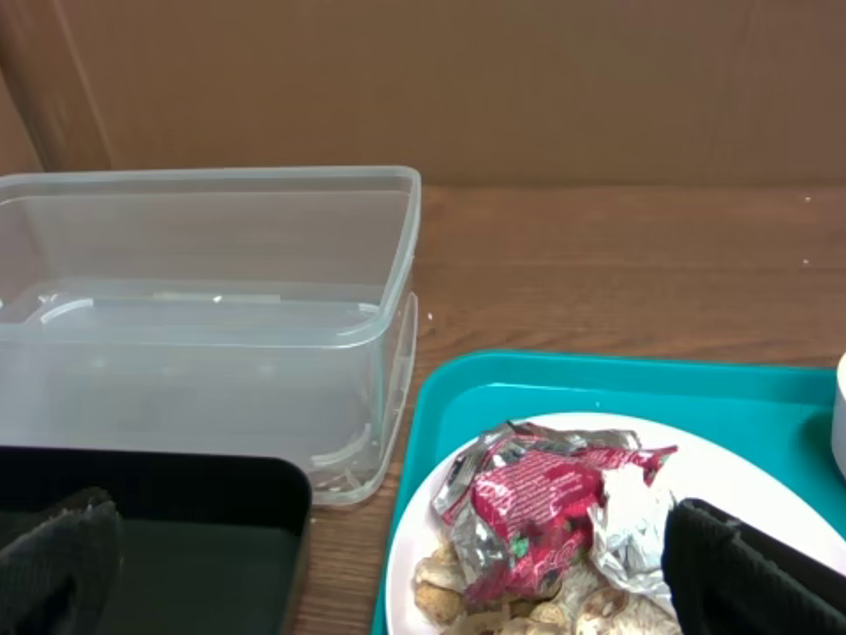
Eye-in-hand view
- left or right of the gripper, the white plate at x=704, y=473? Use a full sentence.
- Horizontally, the white plate is offset from the gripper to the right.
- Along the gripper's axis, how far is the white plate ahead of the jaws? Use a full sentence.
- The white plate lies ahead of the gripper tips, along the gripper axis, by 5.5 inches.
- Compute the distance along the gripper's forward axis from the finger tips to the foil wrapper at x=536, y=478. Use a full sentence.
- In the gripper's forward direction, the gap from the tips to the foil wrapper at x=536, y=478 measures 3.5 inches.
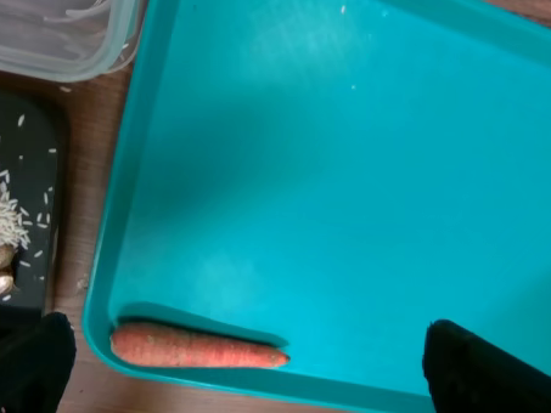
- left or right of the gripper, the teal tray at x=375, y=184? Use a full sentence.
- Horizontally, the teal tray is offset from the gripper to the right.
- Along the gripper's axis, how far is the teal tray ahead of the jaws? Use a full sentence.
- The teal tray lies ahead of the gripper tips, along the gripper axis, by 6.7 inches.
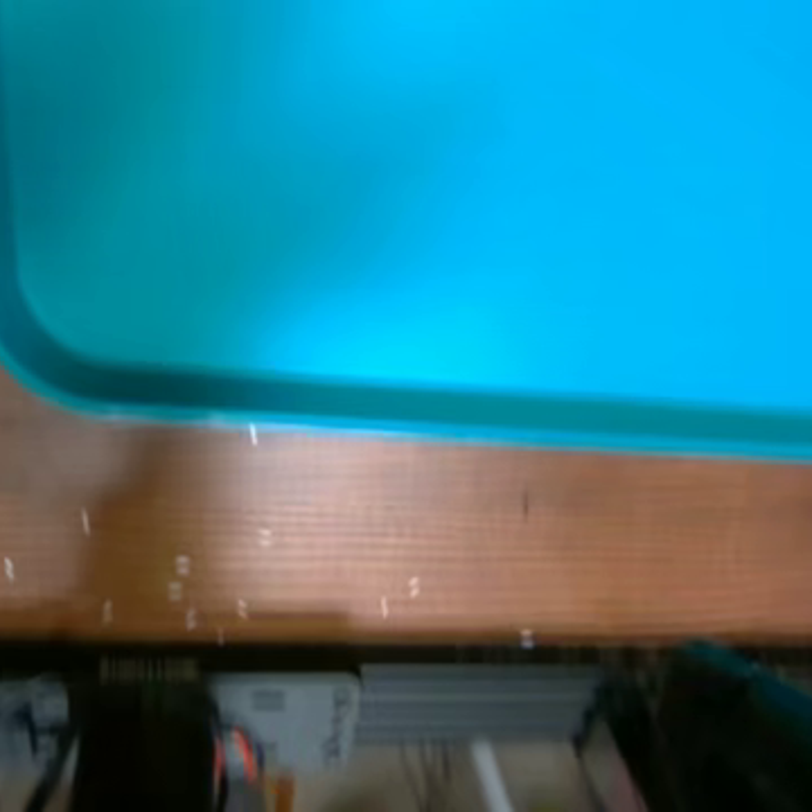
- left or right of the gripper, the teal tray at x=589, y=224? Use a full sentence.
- Horizontally, the teal tray is offset from the gripper to the right.
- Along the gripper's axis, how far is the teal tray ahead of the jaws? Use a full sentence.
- The teal tray lies ahead of the gripper tips, along the gripper axis, by 7.8 inches.
